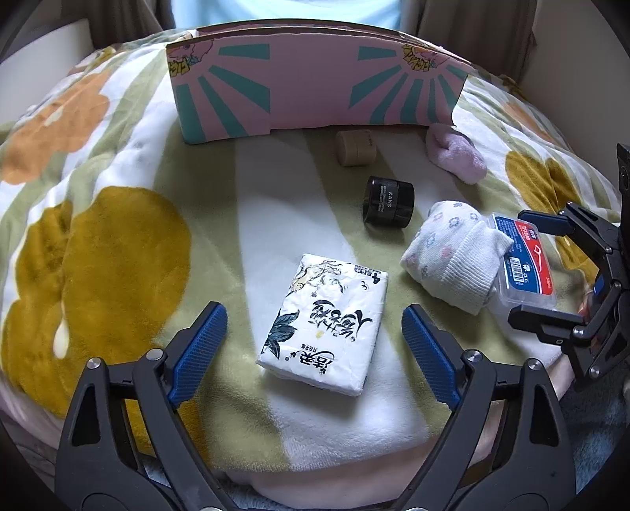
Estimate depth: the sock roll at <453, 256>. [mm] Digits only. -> 115
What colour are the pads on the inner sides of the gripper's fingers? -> The pads are blue.
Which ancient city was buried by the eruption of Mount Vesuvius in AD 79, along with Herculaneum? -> Pompeii was buried by the eruption.
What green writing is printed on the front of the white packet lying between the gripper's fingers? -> The writing is black, not green.
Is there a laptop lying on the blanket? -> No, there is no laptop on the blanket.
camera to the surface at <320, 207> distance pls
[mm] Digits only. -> 176
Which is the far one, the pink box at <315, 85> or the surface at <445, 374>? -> pink box at <315, 85>
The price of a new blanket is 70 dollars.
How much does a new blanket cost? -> A new blanket costs 70 dollars.
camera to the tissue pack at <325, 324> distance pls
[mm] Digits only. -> 101
